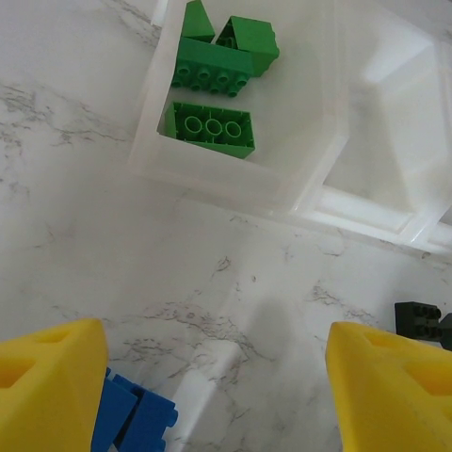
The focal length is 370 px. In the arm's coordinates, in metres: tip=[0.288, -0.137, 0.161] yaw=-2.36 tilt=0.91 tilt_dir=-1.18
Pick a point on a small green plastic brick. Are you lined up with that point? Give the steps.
Small green plastic brick: pixel (221, 131)
Where the gripper would land if it went straight down: (109, 337)
Error right in the image ≈ 0.062 m
Error up in the image ≈ 0.146 m
Image right, in the arm's axes = (cos(yaw), sin(yaw)) = (cos(-2.36), sin(-2.36)) = (-0.710, -0.704)
Image up, in the arm's axes = (-sin(yaw), cos(yaw)) = (0.704, -0.710)
Move = error right × image right + error up × image up = 0.062 × (-0.710, -0.704) + 0.146 × (0.704, -0.710) = (0.059, -0.147) m
Goal = tip + move = (0.288, -0.137) + (0.059, -0.147) = (0.347, -0.284) m
Distance to move = √(0.059² + (-0.147)²) = 0.158 m
Lined up (within 0.02 m)? 0.158 ≥ 0.02, so no
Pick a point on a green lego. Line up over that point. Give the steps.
Green lego: pixel (216, 70)
Where the gripper would land if it went straight down: (109, 337)
Error right in the image ≈ 0.052 m
Error up in the image ≈ 0.192 m
Image right, in the arm's axes = (cos(yaw), sin(yaw)) = (cos(-2.36), sin(-2.36)) = (-0.710, -0.704)
Image up, in the arm's axes = (-sin(yaw), cos(yaw)) = (0.704, -0.710)
Move = error right × image right + error up × image up = 0.052 × (-0.710, -0.704) + 0.192 × (0.704, -0.710) = (0.098, -0.173) m
Goal = tip + move = (0.288, -0.137) + (0.098, -0.173) = (0.386, -0.310) m
Distance to move = √(0.098² + (-0.173)²) = 0.199 m
Lined up before the move (within 0.02 m)? 0.199 ≥ 0.02, so no
